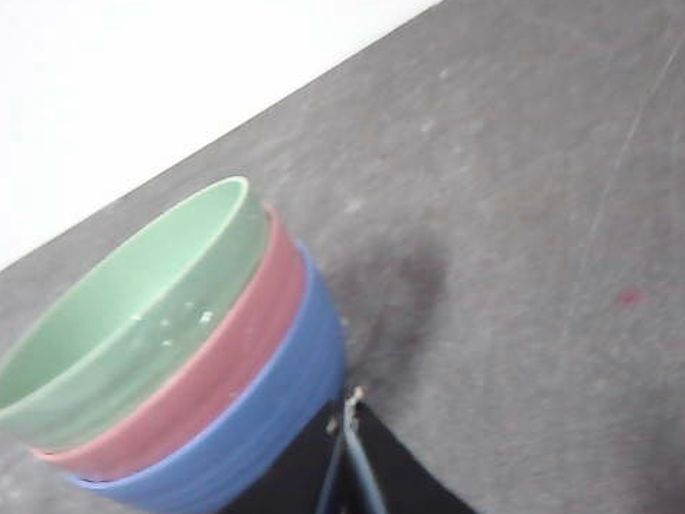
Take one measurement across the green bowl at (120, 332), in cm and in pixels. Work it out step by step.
Physical span ≈ 12.7 cm
Opposite edges: (9, 433), (260, 204)
Apparent span = √((260 - 9)² + (433 - 204)²) = 340 px
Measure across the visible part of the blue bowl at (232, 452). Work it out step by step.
Physical span ≈ 11.2 cm
Opposite edges: (135, 505), (334, 308)
Apparent span = √((334 - 135)² + (505 - 308)²) = 280 px
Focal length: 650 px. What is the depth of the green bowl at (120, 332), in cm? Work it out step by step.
Depth = focal length × physical span / apparent span = 650 × 12.7 / 340 = 24.3 cm
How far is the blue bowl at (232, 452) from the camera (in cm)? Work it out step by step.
Depth = focal length × physical span / apparent span = 650 × 11.2 / 280 = 26.0 cm
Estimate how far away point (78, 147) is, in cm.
86.8
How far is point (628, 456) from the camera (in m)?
0.226
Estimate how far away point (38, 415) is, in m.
0.232
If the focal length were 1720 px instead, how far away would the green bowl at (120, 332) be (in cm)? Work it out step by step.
Depth = focal length × physical span / apparent span = 1720 × 12.7 / 340 = 64.2 cm
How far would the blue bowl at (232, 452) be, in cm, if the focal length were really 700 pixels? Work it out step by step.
Depth = focal length × physical span / apparent span = 700 × 11.2 / 280 = 28.0 cm
